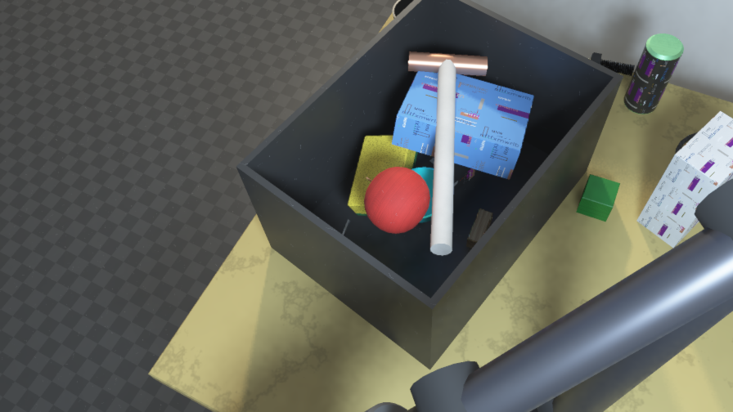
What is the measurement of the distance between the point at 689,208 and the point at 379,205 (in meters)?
0.420

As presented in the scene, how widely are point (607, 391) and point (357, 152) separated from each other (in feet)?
1.833

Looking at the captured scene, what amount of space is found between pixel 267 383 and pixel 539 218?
43.7 centimetres

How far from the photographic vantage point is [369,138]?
3.116ft

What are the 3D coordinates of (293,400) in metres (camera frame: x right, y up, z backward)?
(-0.097, -0.260, -0.874)

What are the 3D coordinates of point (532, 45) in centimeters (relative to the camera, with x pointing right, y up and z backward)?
(22.5, 21.7, -88.8)

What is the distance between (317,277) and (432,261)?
17.0cm

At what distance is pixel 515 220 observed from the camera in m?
0.787

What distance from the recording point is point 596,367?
0.425 m

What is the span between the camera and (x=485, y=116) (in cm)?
88.5

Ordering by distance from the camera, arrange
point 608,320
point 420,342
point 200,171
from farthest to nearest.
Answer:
1. point 200,171
2. point 420,342
3. point 608,320

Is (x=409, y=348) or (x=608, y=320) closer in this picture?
(x=608, y=320)

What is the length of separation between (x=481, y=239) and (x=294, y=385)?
34.0 centimetres

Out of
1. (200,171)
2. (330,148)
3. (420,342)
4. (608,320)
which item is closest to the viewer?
(608,320)

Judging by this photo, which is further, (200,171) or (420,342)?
(200,171)

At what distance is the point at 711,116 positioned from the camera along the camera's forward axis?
41.62 inches

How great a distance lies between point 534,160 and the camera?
103.5cm

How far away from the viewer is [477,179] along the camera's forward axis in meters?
1.025

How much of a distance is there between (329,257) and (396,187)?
129 mm

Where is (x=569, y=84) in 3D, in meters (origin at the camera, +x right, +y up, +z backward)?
(0.277, 0.165, -0.895)

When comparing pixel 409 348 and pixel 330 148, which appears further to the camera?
pixel 330 148

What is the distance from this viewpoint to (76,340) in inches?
74.57

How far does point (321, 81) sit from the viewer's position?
2.325 m
